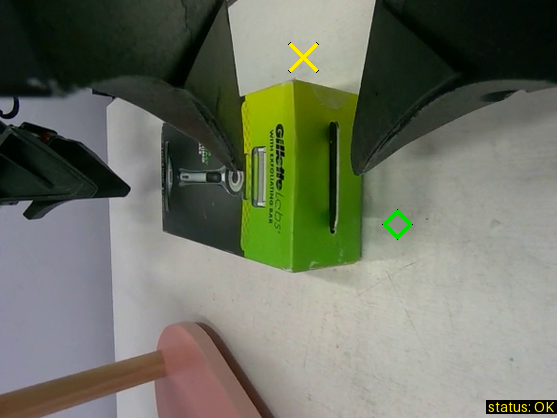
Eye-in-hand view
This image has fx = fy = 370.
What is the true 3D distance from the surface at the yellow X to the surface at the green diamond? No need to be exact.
13 centimeters
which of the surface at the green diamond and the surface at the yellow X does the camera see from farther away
The surface at the yellow X
